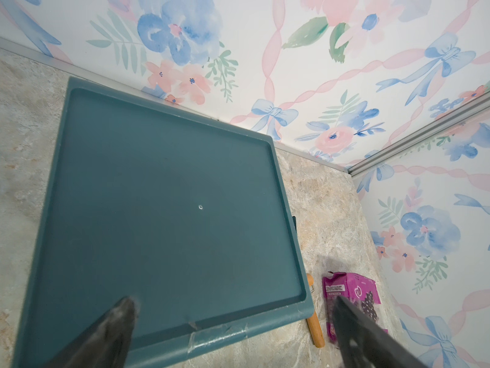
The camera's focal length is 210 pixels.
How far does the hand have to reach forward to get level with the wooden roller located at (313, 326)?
about 19.9 centimetres
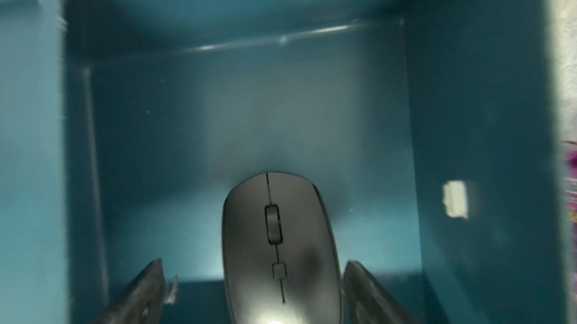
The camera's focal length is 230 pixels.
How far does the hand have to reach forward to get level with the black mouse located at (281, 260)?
about 1.3 centimetres
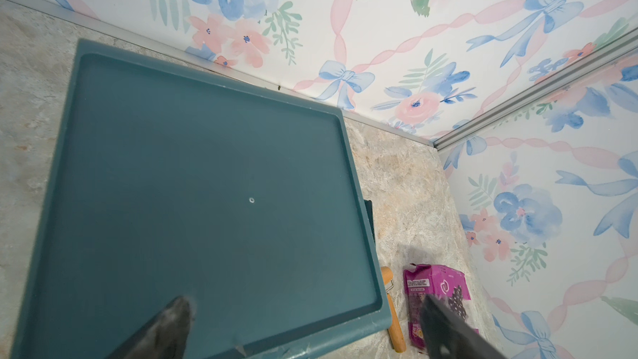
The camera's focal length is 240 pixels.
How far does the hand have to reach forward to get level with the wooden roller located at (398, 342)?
about 18.8 centimetres
